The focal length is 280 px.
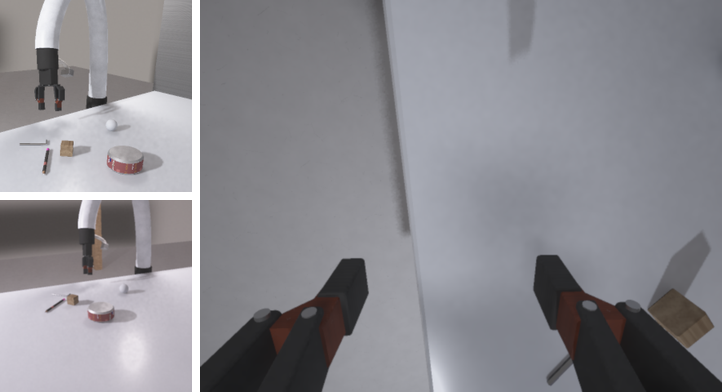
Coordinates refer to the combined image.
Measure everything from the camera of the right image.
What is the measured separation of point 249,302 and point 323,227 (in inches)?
15.06

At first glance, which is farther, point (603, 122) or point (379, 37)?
point (379, 37)

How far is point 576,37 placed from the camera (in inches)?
5.41

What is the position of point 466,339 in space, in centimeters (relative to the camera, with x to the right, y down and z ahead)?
(0.4, 10.6, 20.5)

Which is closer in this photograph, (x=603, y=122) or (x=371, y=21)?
(x=603, y=122)

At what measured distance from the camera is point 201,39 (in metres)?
0.662

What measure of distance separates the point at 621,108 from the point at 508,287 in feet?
0.441

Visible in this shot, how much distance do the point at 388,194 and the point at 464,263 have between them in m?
0.807

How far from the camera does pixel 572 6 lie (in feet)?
0.430

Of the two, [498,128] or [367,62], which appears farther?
[367,62]

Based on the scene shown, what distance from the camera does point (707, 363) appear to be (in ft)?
1.108

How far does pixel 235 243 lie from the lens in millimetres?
872

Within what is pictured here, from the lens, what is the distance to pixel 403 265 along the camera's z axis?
1072 mm

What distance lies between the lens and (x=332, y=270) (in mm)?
998

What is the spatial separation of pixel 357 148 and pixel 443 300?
0.770 metres

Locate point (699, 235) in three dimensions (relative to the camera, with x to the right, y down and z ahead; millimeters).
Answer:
(198, 32, 229)

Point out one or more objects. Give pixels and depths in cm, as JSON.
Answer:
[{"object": "block", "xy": [681, 318], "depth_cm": 23.2}]

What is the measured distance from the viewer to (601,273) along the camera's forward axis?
0.215m
